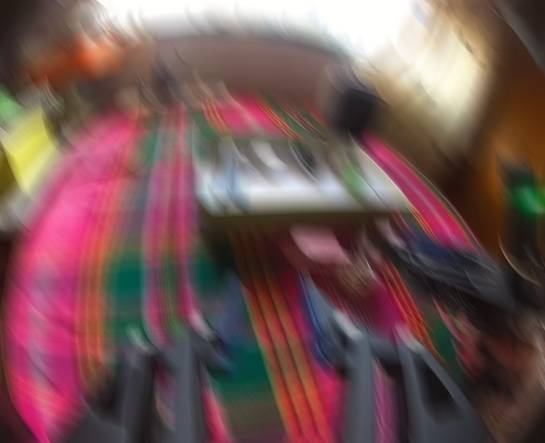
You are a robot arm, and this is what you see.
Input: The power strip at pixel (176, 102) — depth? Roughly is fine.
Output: Roughly 347 mm.
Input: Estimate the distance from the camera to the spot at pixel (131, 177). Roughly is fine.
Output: Roughly 206 mm.
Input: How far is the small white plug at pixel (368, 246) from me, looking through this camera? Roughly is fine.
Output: Roughly 186 mm.
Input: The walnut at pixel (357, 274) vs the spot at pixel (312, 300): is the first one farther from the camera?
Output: Yes.
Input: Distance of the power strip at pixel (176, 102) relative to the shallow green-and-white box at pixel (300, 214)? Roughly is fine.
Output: Roughly 379 mm.
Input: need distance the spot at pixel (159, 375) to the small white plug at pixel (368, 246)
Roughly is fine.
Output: Roughly 190 mm.
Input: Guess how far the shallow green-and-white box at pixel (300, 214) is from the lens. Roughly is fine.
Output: Roughly 182 mm.
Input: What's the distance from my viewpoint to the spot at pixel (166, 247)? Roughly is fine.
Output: Roughly 161 mm.
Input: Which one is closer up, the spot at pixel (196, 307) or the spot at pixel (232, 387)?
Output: The spot at pixel (232, 387).
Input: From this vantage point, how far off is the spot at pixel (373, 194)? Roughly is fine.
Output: Roughly 275 mm.
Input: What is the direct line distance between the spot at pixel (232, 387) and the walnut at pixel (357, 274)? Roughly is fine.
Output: Roughly 122 mm.
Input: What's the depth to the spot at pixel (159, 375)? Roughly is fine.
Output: Roughly 62 mm.
